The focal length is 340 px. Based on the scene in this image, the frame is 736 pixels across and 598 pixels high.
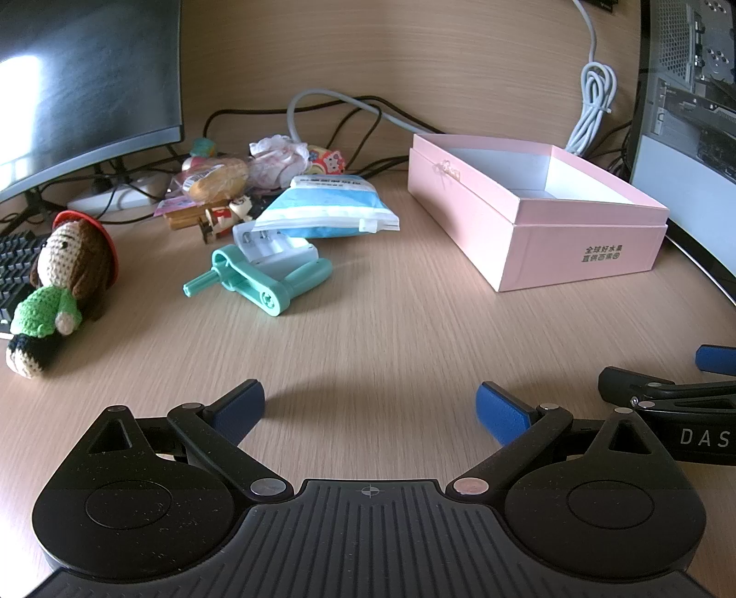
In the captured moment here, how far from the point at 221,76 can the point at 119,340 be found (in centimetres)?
35.7

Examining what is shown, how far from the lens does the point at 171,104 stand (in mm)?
242

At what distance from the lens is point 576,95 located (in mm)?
353

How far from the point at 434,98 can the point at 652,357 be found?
375 mm

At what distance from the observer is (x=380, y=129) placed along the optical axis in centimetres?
39.9

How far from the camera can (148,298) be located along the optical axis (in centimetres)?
21.7

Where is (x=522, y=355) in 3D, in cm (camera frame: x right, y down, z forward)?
(8.5, 2.7, 17.8)

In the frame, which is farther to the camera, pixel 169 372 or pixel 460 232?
pixel 460 232

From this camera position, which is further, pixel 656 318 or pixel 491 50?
pixel 491 50

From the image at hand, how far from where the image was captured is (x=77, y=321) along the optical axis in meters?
0.174

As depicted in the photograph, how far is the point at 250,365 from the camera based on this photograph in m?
0.172

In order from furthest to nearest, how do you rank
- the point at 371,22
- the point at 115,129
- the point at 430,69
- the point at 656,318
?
the point at 430,69
the point at 371,22
the point at 115,129
the point at 656,318

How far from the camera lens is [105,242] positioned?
20.2 cm

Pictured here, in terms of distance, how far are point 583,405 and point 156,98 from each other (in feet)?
1.346

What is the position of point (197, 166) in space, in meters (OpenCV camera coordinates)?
(-0.175, -0.142, 0.300)

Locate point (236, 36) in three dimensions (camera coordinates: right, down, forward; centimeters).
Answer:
(-16.7, -33.9, 31.0)

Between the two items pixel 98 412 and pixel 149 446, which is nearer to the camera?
pixel 149 446

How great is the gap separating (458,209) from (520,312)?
0.322ft

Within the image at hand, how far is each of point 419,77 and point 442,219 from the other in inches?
8.66

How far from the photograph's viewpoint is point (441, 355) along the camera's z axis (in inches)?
7.06

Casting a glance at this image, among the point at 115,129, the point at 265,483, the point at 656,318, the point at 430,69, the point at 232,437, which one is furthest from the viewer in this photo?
the point at 430,69

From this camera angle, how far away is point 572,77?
0.337 meters

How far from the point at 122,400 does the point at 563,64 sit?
57.9cm
